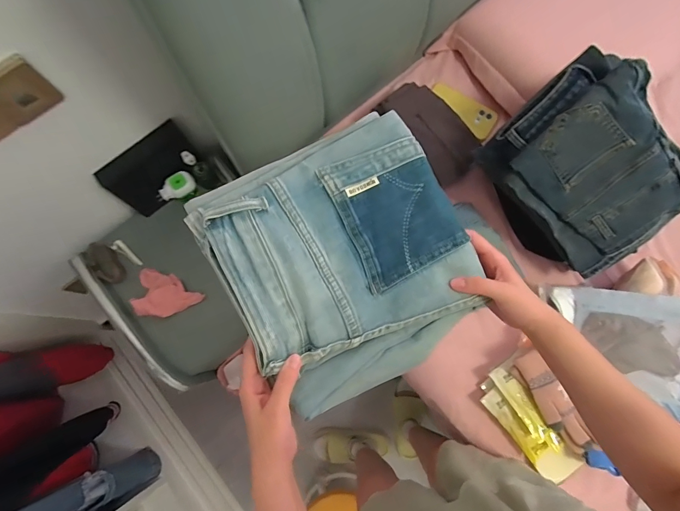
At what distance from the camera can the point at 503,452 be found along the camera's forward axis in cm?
69.6

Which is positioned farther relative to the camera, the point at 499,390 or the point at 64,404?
the point at 64,404

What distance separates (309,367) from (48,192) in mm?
914

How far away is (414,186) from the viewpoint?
378 mm

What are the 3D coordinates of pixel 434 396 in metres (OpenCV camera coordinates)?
(0.202, 0.299, 0.758)

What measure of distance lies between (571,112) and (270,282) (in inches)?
21.58

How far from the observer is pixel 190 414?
4.243ft

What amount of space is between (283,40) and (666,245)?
87.1 centimetres

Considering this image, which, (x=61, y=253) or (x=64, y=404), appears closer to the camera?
(x=61, y=253)

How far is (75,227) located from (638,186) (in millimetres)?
1252

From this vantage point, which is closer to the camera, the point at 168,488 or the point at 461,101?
the point at 461,101

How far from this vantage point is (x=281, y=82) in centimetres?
61.2

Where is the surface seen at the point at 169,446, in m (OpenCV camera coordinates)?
(-0.579, 0.651, 1.218)

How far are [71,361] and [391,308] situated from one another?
121.8cm

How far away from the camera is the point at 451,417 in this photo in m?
0.734

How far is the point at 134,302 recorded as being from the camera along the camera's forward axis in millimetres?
829

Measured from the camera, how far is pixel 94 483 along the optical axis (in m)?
0.882

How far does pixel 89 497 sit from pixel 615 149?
1313mm

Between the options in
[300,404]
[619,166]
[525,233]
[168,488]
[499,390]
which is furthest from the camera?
[168,488]

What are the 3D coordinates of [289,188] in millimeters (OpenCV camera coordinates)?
(-50, -66, 366)

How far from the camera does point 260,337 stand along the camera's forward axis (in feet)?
1.072

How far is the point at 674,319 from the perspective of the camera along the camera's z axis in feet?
2.014

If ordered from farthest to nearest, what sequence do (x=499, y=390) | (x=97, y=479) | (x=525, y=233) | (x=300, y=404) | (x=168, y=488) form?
(x=168, y=488) → (x=97, y=479) → (x=525, y=233) → (x=499, y=390) → (x=300, y=404)
